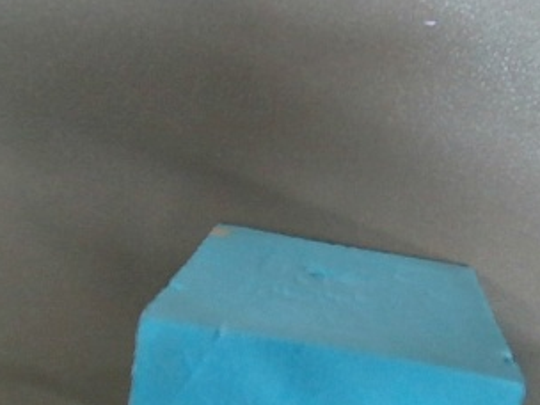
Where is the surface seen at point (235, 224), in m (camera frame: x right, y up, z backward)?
(-0.008, -0.005, -0.160)

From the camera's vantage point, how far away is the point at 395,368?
0.338 ft

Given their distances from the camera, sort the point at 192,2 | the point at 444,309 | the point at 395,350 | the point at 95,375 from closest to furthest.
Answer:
the point at 395,350, the point at 444,309, the point at 192,2, the point at 95,375

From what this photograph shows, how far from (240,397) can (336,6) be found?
0.275ft

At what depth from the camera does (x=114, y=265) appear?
16.6cm

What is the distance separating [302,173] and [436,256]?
1.42 inches

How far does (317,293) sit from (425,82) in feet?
0.179

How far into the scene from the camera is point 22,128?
0.161m

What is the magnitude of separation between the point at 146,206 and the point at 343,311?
0.062m

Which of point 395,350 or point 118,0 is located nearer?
point 395,350

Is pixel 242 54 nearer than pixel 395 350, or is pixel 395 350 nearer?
pixel 395 350

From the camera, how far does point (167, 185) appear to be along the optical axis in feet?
0.524

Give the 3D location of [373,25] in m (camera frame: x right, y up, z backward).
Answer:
(0.023, 0.038, -0.146)

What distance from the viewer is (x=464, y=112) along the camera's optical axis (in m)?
0.147

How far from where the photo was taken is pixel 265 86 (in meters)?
0.152

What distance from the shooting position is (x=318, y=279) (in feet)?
0.433

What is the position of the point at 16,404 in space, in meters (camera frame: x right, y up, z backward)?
(-0.062, -0.049, -0.177)

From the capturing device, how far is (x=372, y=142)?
15.2cm

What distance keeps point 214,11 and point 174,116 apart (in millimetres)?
25

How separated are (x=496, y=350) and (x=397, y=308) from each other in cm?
2.0

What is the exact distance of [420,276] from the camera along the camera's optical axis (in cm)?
14.4

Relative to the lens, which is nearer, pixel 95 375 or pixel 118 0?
pixel 118 0

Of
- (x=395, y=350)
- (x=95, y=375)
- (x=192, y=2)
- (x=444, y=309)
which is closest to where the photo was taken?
(x=395, y=350)
